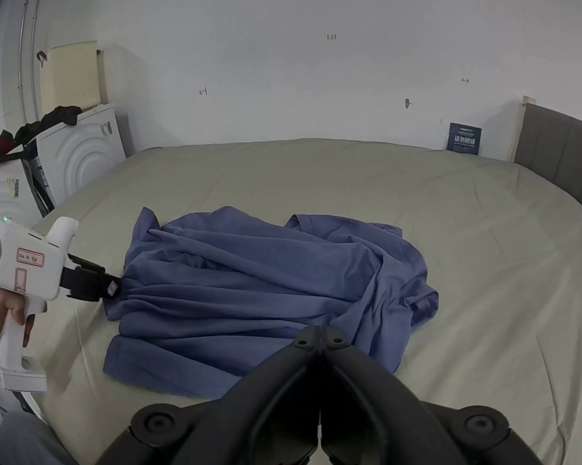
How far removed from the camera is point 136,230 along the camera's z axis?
0.405m

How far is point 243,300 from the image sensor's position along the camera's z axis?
0.881 feet

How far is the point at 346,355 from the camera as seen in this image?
0.266ft

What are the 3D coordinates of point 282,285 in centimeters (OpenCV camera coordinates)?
(-1.1, 6.8, 29.8)

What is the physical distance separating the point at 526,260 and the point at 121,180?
1.232 m

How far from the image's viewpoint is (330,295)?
0.281m

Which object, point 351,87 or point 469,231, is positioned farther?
point 351,87

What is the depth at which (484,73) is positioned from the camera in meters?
0.633

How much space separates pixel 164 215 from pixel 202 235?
211 millimetres

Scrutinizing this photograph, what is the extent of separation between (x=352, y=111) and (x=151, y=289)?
3.288 ft

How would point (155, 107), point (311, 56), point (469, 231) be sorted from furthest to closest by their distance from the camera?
point (155, 107)
point (311, 56)
point (469, 231)

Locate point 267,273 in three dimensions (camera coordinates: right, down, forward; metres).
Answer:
(-0.031, 0.053, 0.306)

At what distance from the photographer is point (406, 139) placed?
933 mm

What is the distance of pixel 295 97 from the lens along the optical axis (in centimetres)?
94.9

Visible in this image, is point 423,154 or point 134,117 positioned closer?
point 423,154

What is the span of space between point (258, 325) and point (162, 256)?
0.698ft

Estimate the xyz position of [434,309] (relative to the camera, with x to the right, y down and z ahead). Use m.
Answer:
(0.172, 0.096, 0.239)

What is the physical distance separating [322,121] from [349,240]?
832 mm

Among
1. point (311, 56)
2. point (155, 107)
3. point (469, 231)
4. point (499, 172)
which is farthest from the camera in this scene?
point (155, 107)

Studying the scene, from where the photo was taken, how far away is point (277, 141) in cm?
96.1

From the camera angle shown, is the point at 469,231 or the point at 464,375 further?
the point at 469,231

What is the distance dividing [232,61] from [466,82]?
42.92 inches

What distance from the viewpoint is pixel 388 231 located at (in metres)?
0.356
